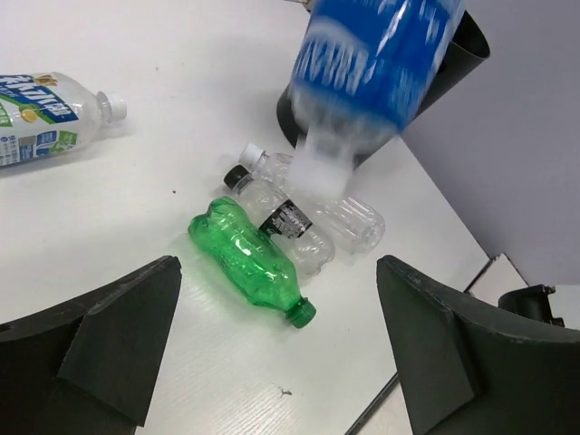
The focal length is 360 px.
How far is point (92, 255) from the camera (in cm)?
32.4
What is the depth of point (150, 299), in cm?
11.9
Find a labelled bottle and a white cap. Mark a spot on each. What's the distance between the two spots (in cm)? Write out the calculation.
Labelled bottle: at (306, 245), depth ≈ 40.4 cm
White cap: at (252, 153), depth ≈ 44.0 cm
Offset across the image ≈ 12.9 cm
Depth offset = 44.0 - 40.4 = 3.6 cm
Distance = √(offset across the image² + depth offset²) = √(12.9² + 3.6²) = 13.4 cm
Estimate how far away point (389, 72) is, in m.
0.163
